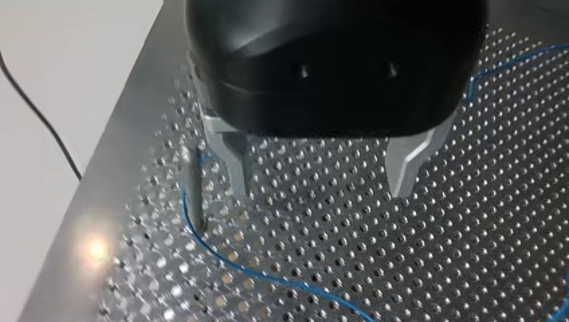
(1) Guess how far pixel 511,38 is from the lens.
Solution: 0.563 m.
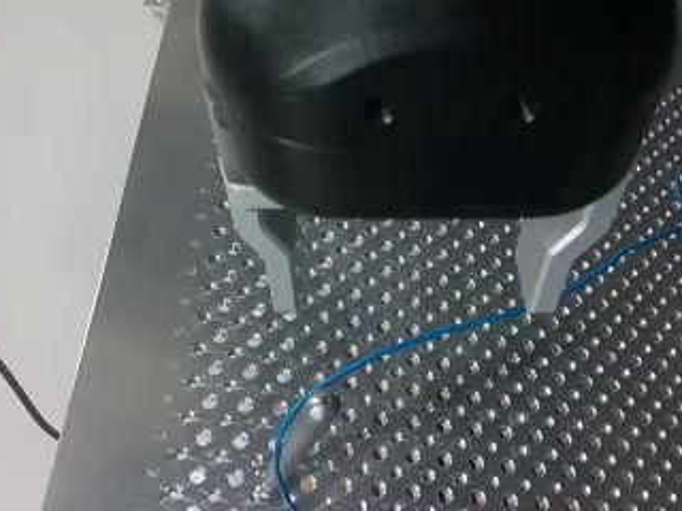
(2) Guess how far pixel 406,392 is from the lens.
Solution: 0.401 m.
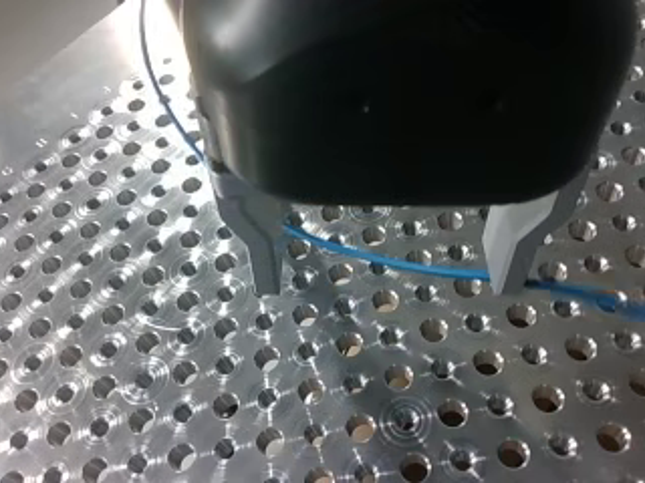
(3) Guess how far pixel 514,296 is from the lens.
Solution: 0.201 m.
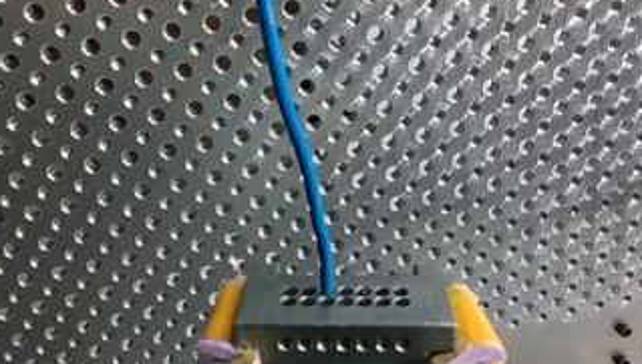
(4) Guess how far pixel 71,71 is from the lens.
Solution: 0.304 m.
